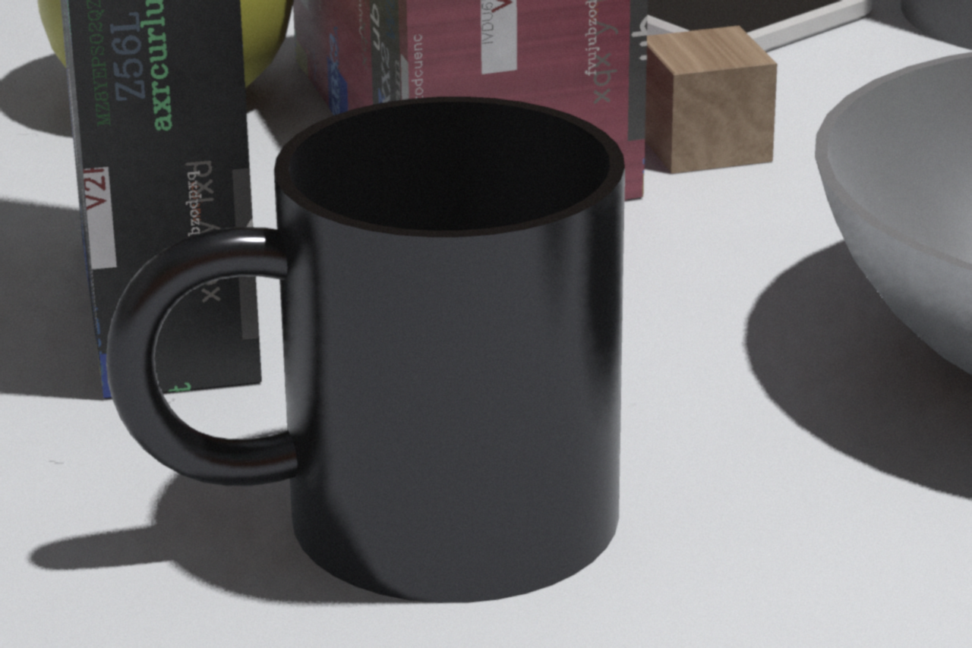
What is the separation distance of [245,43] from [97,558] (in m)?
0.231

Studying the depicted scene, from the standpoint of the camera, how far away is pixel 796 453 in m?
0.573

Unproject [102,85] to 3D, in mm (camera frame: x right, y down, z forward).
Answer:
(-85, -53, 562)

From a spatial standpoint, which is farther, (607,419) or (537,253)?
(607,419)

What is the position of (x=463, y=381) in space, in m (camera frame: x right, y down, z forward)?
(-0.004, 0.011, 0.496)

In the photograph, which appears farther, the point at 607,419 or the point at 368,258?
the point at 607,419

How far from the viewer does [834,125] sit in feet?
2.000

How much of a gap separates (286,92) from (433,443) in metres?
0.284

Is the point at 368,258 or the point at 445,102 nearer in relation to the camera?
the point at 368,258

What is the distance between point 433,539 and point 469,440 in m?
0.024

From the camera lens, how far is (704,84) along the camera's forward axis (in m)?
0.700

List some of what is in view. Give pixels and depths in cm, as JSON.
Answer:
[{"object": "mug", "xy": [421, 346], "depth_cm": 49.3}]

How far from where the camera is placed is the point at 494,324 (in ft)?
1.613

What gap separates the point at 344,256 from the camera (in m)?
0.491

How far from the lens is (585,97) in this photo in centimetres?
67.6

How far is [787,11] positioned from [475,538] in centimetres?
33.6

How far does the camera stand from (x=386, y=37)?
67.4cm

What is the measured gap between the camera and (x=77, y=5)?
55.3 cm
